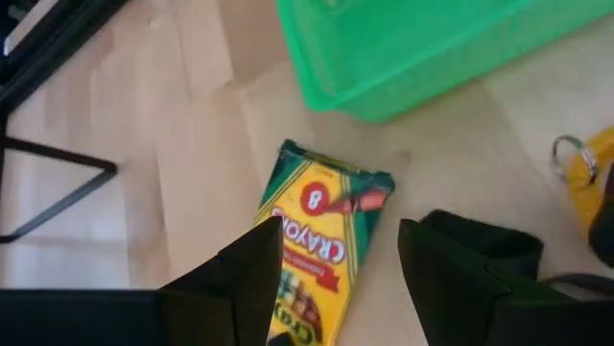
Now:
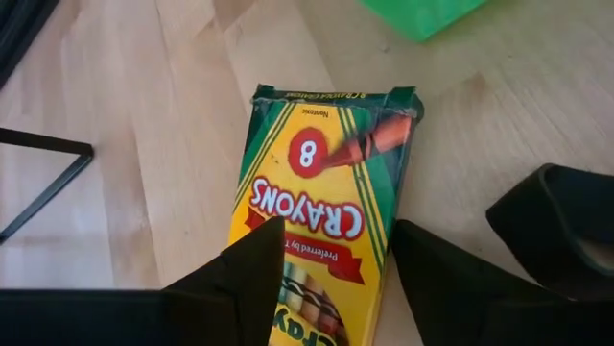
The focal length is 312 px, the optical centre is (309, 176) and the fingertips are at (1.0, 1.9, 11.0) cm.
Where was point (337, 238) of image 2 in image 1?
[325, 260]
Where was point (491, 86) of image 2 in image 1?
[414, 159]
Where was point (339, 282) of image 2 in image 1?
[321, 289]
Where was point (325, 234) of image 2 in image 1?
[318, 256]
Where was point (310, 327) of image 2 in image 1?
[297, 318]
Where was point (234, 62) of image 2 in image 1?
[246, 115]
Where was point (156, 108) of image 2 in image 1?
[178, 140]
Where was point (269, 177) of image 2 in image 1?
[284, 208]
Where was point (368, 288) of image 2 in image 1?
[341, 297]
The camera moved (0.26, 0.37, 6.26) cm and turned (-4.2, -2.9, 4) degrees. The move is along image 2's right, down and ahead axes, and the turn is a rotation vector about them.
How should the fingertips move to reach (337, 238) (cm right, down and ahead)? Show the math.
Same point in image 1: (325, 260)
Lens distortion: small
Without the rotation = (325, 260) rotated by (4.2, 2.9, -4) degrees = (345, 234)
Disparity in x = 345 - 337 = 8 px, too small to triangulate
Depth by eye ≈ 10.6 cm
Right of the camera = (x - centre x) * depth / focal length = (337 - 309) * 10.6 / 312 = 1.0 cm
Down from the camera = (y - centre y) * depth / focal length = (238 - 176) * 10.6 / 312 = 2.1 cm
Offset = (right, down, depth) - fingertips = (1.0, 2.1, 10.6) - (1.0, 1.9, 11.0) = (0.0, 0.2, -0.4) cm
Would closing now pinch that exact spot? yes
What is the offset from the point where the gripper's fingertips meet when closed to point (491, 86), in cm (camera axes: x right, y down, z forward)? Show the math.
Same point in image 1: (414, 159)
Lens distortion: small
Without the rotation = (414, 159) rotated by (4.2, 2.9, -4) degrees = (430, 127)
Disparity in x = 430 - 491 = -61 px
Pixels from centre = 430 - 309 = 121 px
Depth = (focal length * move right - pixels from centre * move ahead) / disparity = (312 * 0.26 - 121 * 6.26) / (-61) = (81.12 - 757.46) / (-61) = -676.34 / (-61) = 11.1 cm
Right of the camera = (x - centre x) * depth / focal length = (491 - 309) * 11.1 / 312 = 6.5 cm
Down from the camera = (y - centre y) * depth / focal length = (86 - 176) * 11.1 / 312 = -3.2 cm
Offset = (right, down, depth) - fingertips = (6.5, -3.2, 11.1) - (1.0, 1.9, 11.0) = (5.5, -5.1, 0.1) cm
Would closing now pinch that exact spot? no
